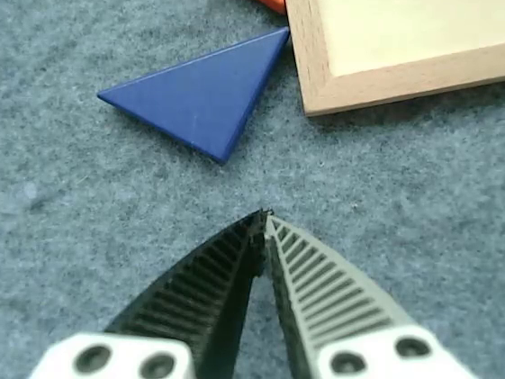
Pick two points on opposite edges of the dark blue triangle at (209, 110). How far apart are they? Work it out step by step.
Physical size ≈ 3.3 cm
Endpoints: (192, 60), (227, 159)
Apparent size = √((227 - 192)² + (159 - 60)²) = 105 px
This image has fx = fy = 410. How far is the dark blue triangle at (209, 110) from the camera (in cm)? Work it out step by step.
Distance = focal length · physical size / apparent size = 410 · 3.3 / 105 = 12.9 cm
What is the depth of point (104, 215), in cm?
13.9
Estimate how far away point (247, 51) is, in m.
0.128
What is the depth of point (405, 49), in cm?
13.0
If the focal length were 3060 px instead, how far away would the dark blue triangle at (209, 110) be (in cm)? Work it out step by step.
Distance = focal length · physical size / apparent size = 3060 · 3.3 / 105 = 96.2 cm
